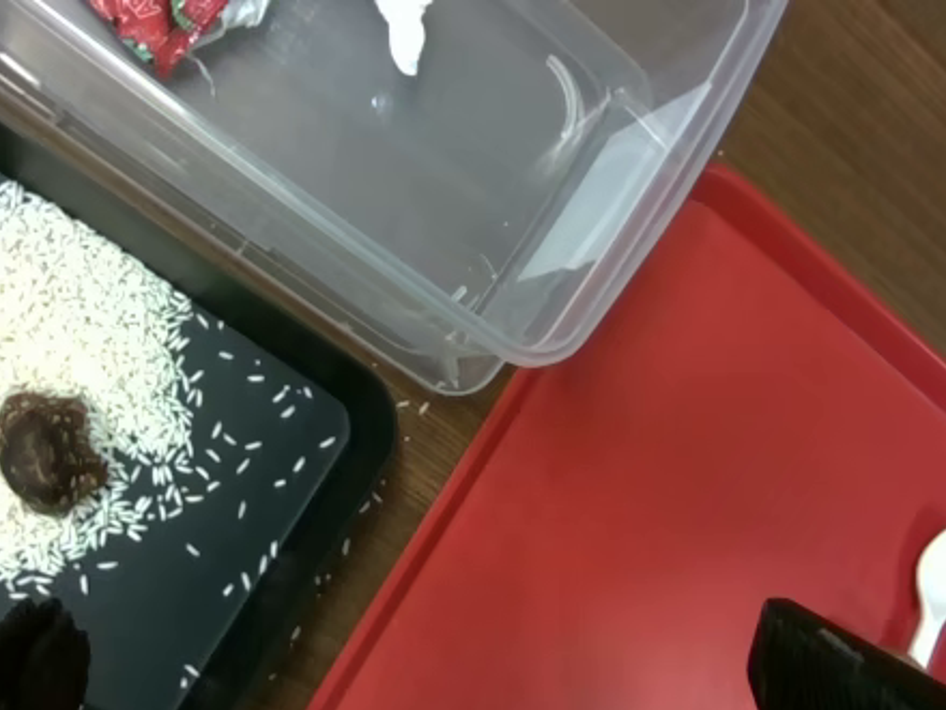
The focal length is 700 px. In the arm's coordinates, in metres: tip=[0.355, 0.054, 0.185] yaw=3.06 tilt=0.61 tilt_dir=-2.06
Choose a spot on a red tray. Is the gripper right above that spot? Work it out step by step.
Red tray: pixel (734, 463)
Where the gripper would land: (287, 515)
Gap right in the picture ≈ 0.216 m
Gap up in the picture ≈ 0.022 m
Picture right, in the arm's axes = (cos(yaw), sin(yaw)) = (cos(3.06), sin(3.06)) = (-0.997, 0.082)
Picture up, in the arm's axes = (-sin(yaw), cos(yaw)) = (-0.082, -0.997)
Move = gap right × picture right + gap up × picture up = 0.216 × (-0.997, 0.082) + 0.022 × (-0.082, -0.997) = (-0.217, -0.004) m
Goal = tip + move = (0.355, 0.054) + (-0.217, -0.004) = (0.138, 0.050) m
Distance to move = √((-0.217)² + (-0.004)²) = 0.217 m
Lined up (within 0.02 m)? 0.217 ≥ 0.02, so no
